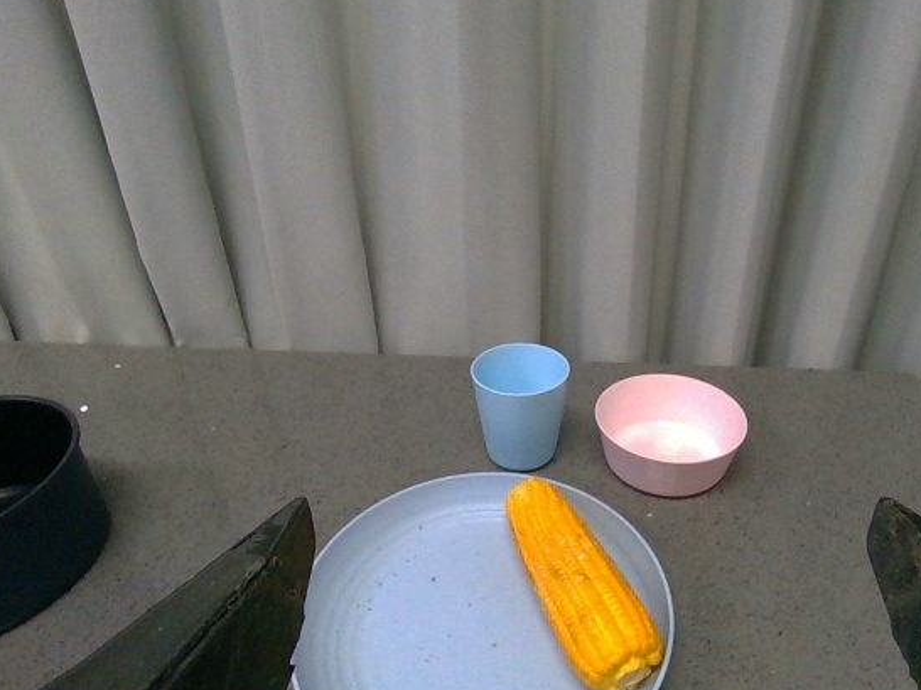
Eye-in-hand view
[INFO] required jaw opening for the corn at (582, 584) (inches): 1.9
